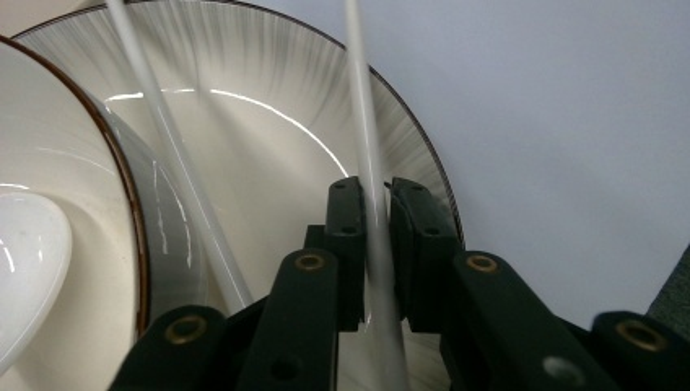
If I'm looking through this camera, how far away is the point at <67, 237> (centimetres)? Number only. 12.4
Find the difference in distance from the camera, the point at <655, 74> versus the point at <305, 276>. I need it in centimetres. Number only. 8.6
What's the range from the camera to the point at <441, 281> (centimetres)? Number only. 7.5
